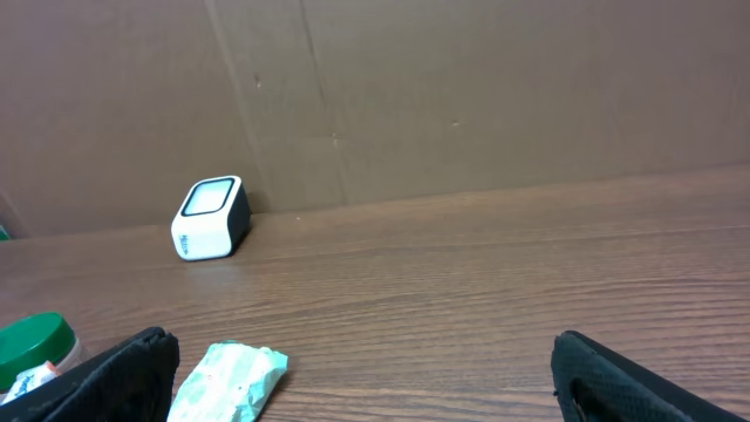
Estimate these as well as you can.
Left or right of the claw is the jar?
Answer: The jar lies to the gripper's left.
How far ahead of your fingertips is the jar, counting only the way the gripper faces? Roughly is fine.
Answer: Only counting the approach direction, the jar is forward of the fingertip plane by 0.16 meters.
